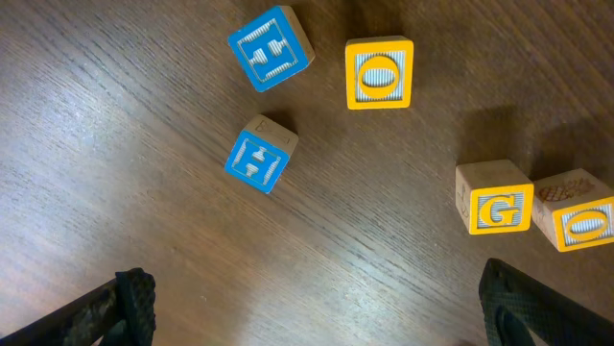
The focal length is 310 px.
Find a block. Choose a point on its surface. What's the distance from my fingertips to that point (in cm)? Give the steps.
Where the fingertips would meet: pixel (305, 283), depth ≈ 9.5 cm
Block: pixel (270, 44), depth ≈ 14.4 cm
Forward = object depth − fingertip depth = 14.4 − 9.5 = 4.9 cm
Right of the fingertips ≈ -1.7 cm
Down from the fingertips ≈ -9.3 cm
Distance = √(forward² + right² + down²) = √(4.9² + (-1.7)² + (-9.3)²) = 10.6 cm
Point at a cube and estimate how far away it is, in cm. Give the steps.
Position in the image: (378, 56)
Edge pixels: (346, 73), (412, 71)
Apparent size = √((412 − 346)² + (73 − 71)²) = 66 px
Real size ≈ 3.0 cm
Distance from the camera = focal length × real size ÷ apparent size = 310 × 3.0 ÷ 66 = 14.1 cm
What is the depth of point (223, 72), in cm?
18.6
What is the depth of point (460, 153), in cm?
18.7
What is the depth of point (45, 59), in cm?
19.9
